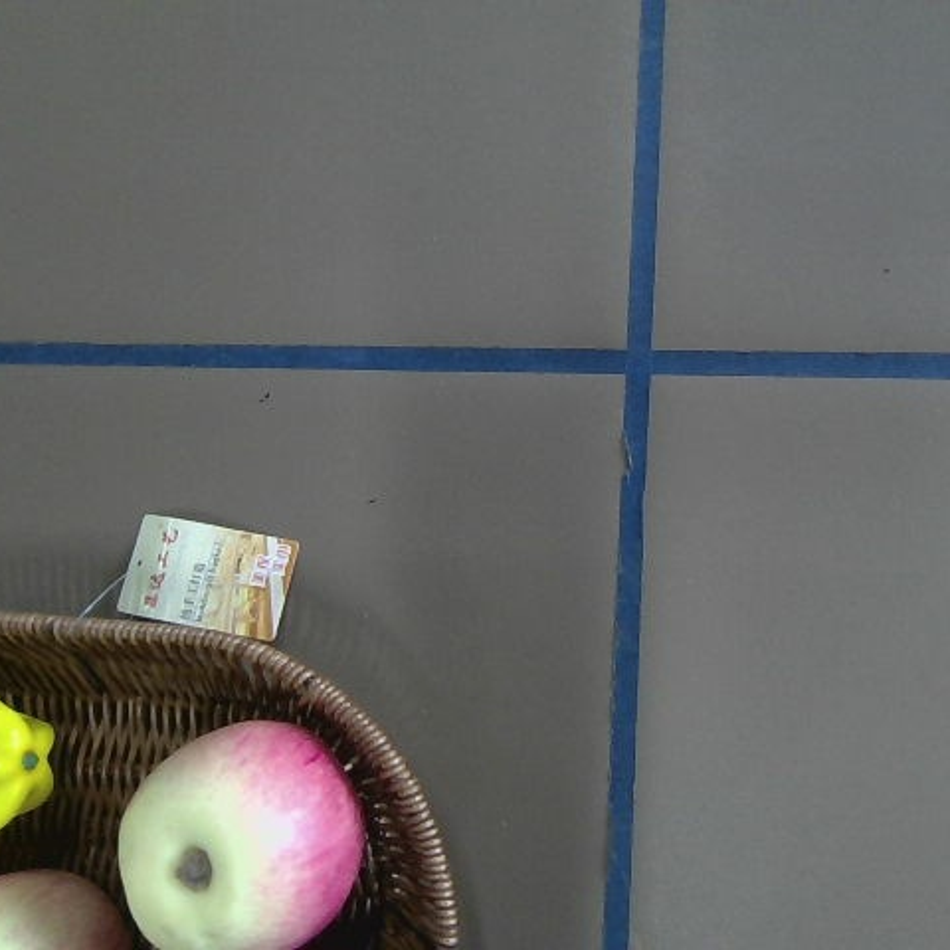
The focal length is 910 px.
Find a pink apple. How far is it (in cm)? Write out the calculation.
Location: (240, 832)
Edge pixels: (119, 835), (363, 835)
Size in pixels = 363 − 119 = 244 px
Actual size ≈ 7.9 cm
Depth = focal length × actual size ÷ size in pixels = 910 × 7.9 ÷ 244 = 29.5 cm
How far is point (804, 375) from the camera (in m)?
0.36
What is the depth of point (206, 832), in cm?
29.7
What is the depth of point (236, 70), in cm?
39.4
